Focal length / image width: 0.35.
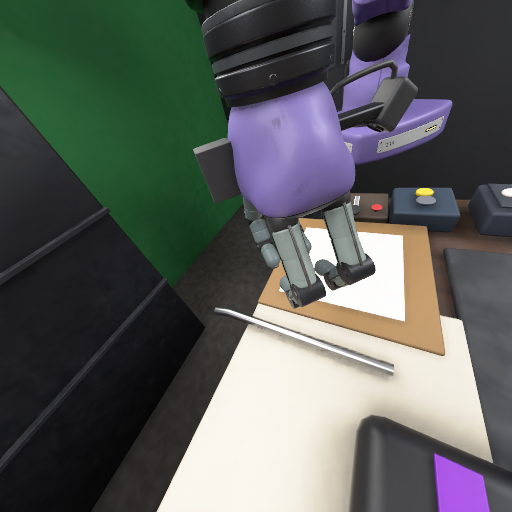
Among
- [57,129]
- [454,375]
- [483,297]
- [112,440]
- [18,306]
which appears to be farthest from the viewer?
[57,129]

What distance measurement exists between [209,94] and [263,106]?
186.8 centimetres

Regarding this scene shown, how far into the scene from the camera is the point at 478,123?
1.144m

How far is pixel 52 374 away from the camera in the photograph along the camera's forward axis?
57.3 centimetres

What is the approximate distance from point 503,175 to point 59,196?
87.40 inches

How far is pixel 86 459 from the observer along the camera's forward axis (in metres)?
0.690

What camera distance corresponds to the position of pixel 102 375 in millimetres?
696

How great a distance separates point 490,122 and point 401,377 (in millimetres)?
1706

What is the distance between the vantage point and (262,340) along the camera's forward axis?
0.978 ft

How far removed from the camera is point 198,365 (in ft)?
3.369

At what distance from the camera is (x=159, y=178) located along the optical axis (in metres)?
1.258

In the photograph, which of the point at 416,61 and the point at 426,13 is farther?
the point at 416,61

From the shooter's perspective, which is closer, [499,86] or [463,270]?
[463,270]

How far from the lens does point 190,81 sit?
135.2 cm

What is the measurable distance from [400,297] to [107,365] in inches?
35.63

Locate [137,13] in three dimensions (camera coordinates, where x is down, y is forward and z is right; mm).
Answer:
(-1235, 1018, -604)

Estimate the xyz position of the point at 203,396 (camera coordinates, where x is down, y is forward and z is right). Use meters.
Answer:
(0.648, 0.921, -0.242)

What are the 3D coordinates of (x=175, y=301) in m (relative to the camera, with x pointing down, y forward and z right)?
(0.214, 0.938, -0.378)

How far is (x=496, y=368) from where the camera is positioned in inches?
8.56

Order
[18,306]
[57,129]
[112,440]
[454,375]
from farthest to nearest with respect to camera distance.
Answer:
[57,129] → [112,440] → [18,306] → [454,375]

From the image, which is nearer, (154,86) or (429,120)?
(429,120)

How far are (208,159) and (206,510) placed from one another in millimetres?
311

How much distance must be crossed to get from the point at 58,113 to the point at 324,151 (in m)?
1.238
